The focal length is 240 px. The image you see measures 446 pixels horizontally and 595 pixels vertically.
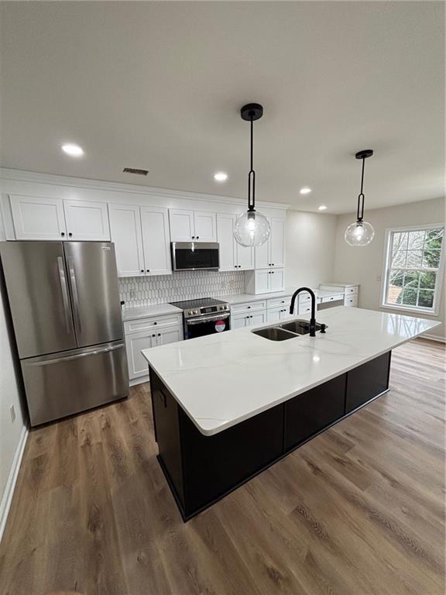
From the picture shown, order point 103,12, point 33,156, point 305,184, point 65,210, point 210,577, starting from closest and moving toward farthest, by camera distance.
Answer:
point 103,12
point 210,577
point 33,156
point 65,210
point 305,184

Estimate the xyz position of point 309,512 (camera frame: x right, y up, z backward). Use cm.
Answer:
(55, -136, -151)

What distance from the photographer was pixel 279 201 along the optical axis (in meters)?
4.06

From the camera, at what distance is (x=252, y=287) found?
4.32 meters

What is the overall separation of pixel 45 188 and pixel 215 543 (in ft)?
10.9

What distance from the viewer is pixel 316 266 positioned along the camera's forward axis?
5613 mm

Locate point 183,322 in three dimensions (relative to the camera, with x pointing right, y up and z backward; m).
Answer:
(-0.54, -0.34, -3.25)

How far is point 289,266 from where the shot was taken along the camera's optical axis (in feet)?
17.0

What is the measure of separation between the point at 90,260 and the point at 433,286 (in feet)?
18.4

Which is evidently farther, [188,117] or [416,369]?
[416,369]

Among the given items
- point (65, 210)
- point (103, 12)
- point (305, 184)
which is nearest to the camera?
point (103, 12)

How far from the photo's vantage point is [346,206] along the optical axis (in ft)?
15.1

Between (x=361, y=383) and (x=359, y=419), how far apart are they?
338 millimetres

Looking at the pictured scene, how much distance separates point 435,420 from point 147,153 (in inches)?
145

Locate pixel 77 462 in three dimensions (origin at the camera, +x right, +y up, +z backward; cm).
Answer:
(-118, -133, -194)

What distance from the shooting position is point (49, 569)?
1244mm

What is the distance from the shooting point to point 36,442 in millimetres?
2172

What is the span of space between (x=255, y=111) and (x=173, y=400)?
5.97 feet

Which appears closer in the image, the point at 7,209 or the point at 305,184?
the point at 7,209

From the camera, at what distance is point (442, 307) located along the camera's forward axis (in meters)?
4.29

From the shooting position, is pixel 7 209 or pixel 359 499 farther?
pixel 7 209

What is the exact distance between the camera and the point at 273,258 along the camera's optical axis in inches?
173

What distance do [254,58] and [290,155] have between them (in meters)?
1.21
